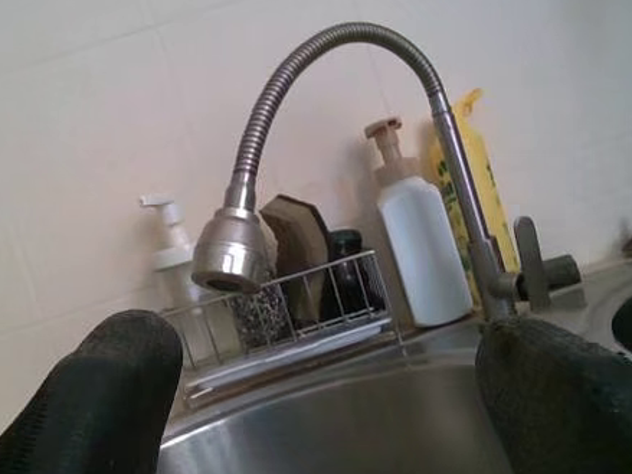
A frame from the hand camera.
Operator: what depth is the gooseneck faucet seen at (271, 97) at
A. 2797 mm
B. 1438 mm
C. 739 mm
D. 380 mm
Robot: D.
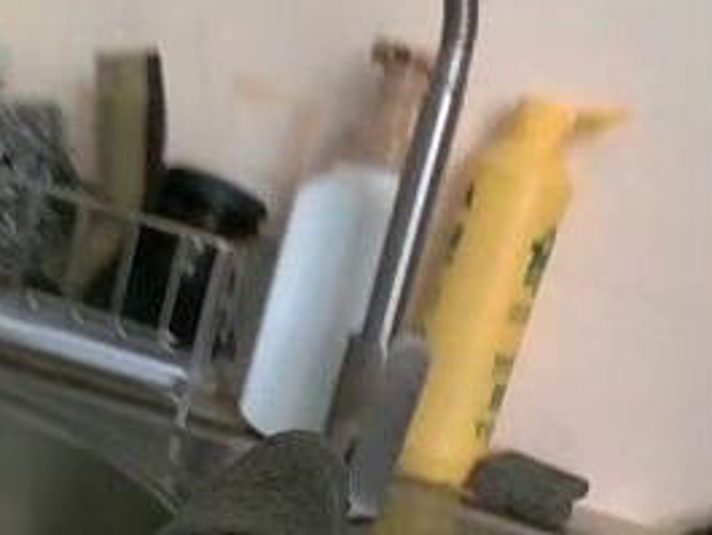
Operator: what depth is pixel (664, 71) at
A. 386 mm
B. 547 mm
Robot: B.
